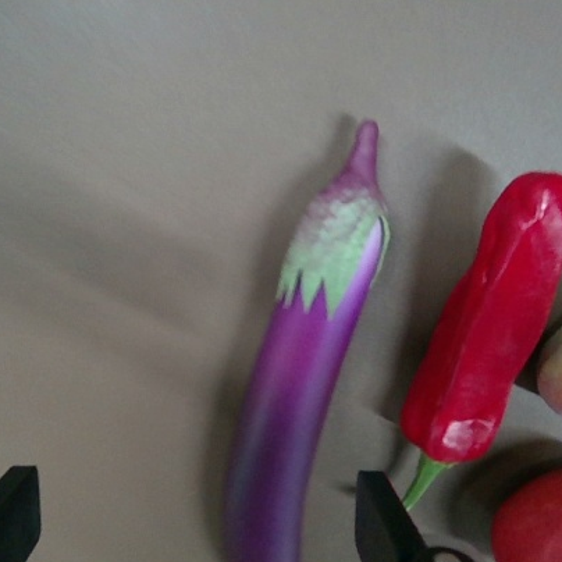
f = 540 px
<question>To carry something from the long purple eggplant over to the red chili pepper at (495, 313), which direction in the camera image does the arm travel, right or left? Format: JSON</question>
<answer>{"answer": "right"}</answer>
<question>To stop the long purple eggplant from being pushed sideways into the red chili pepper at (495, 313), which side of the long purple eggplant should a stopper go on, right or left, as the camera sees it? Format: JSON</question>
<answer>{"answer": "right"}</answer>
